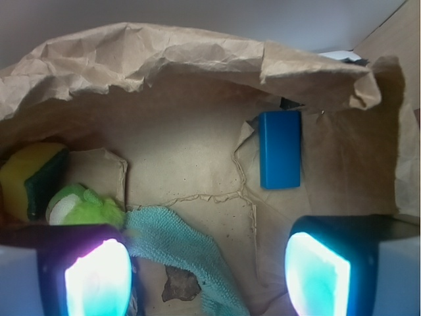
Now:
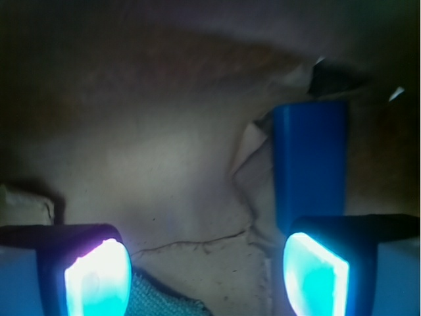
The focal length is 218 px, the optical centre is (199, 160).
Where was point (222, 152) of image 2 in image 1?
[228, 139]
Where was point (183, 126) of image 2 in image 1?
[206, 123]
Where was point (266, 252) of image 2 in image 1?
[254, 204]
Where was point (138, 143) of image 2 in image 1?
[179, 132]
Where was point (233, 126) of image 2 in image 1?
[235, 124]
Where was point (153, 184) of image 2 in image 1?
[186, 157]
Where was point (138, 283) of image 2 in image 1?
[172, 218]
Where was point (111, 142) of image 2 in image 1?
[163, 131]
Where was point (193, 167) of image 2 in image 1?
[210, 148]
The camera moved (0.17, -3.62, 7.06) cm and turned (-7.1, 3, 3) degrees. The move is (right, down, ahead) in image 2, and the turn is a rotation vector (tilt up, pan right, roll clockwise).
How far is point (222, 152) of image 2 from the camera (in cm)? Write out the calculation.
In image 1: (228, 139)
Lens distortion: small
Corrected for the turn = (228, 139) rotated by (7.1, -3, -3) degrees = (215, 110)
Disparity in y = 110 - 152 = -42 px
Pixels from centre = 110 - 160 = -50 px
Depth = (focal length × move down - pixels from centre × move ahead) / disparity = (218 × (-3.62) - (-50) × 7.06) / (-42) = (-789.16 - (-353)) / (-42) = -436.16 / (-42) = 10.4 cm
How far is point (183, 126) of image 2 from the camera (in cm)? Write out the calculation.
In image 1: (206, 123)
Lens distortion: small
Corrected for the turn = (206, 123) rotated by (7.1, -3, -3) degrees = (192, 94)
Disparity in y = 94 - 126 = -32 px
Pixels from centre = 94 - 160 = -66 px
Depth = (focal length × move down - pixels from centre × move ahead) / disparity = (218 × (-3.62) - (-66) × 7.06) / (-32) = (-789.16 - (-465.96)) / (-32) = -323.2 / (-32) = 10.1 cm
